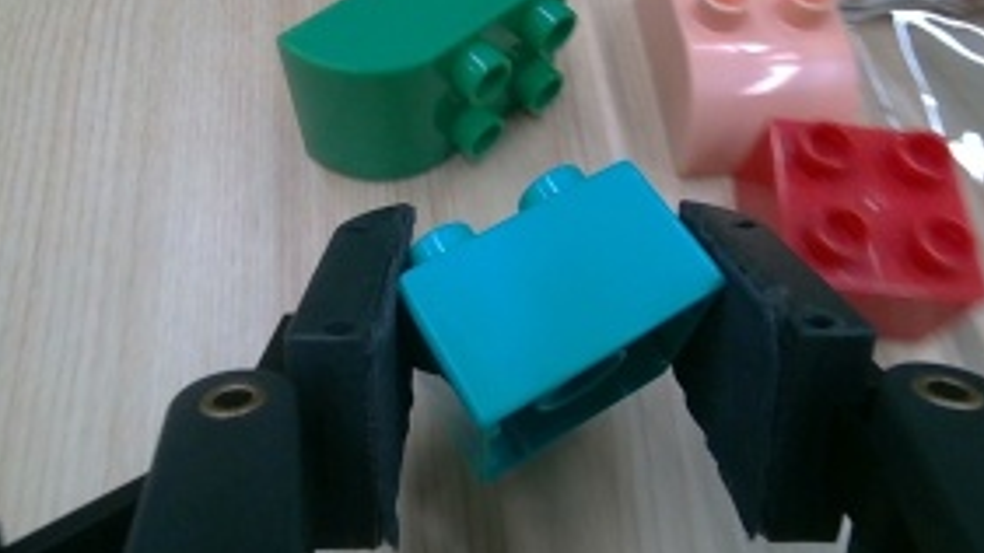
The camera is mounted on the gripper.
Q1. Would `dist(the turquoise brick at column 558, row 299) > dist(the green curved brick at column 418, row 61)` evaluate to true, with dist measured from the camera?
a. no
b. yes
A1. a

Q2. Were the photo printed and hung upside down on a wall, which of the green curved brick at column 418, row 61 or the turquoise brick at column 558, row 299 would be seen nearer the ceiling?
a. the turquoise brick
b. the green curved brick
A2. a

